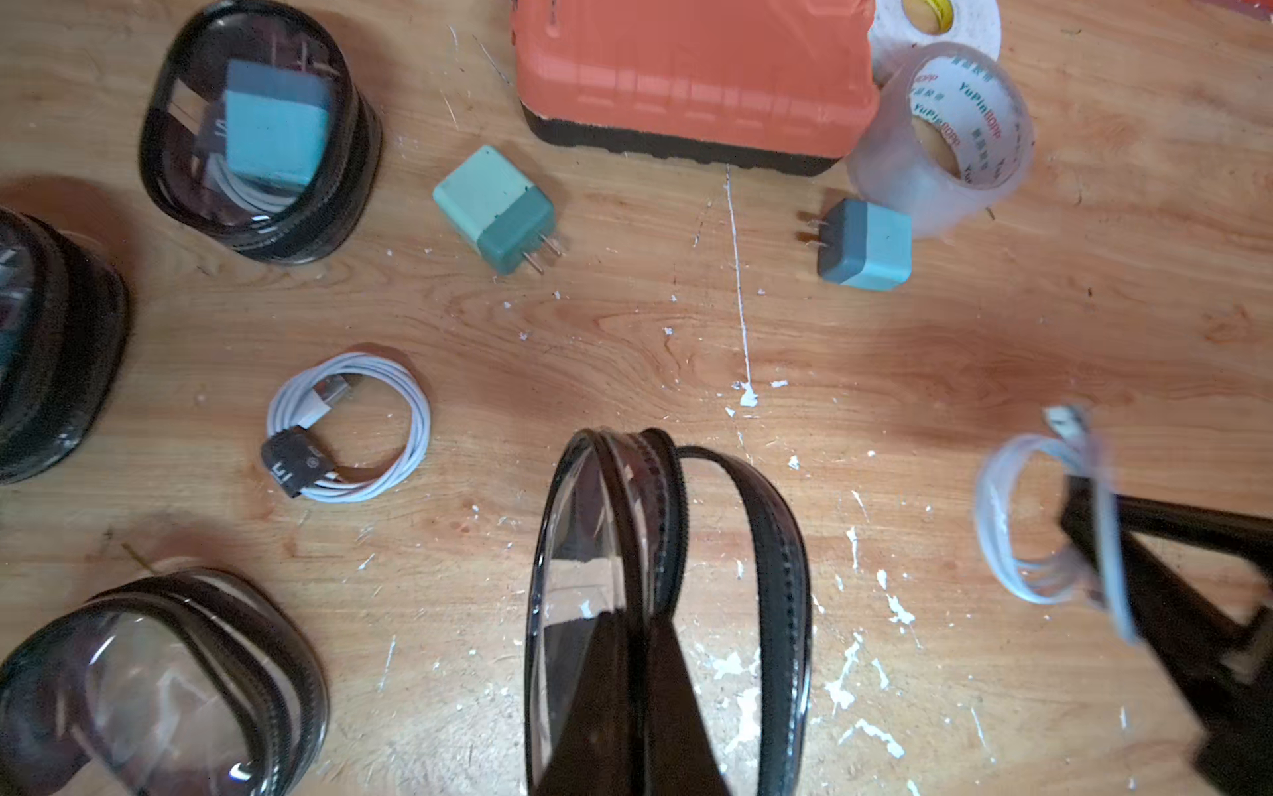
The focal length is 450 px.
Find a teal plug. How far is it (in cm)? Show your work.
Position in the image: (492, 203)
Endpoints: (472, 246), (534, 185)
Size in pixels = √((534 − 472)² + (246 − 185)²) = 87 px
Actual size ≈ 4.2 cm
Depth = focal length × actual size ÷ size in pixels = 450 × 4.2 ÷ 87 = 21.7 cm
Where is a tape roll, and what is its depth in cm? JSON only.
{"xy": [961, 28], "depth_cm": 31.4}
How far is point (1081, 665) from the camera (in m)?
0.272
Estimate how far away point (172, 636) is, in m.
0.165
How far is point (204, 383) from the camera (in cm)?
20.7
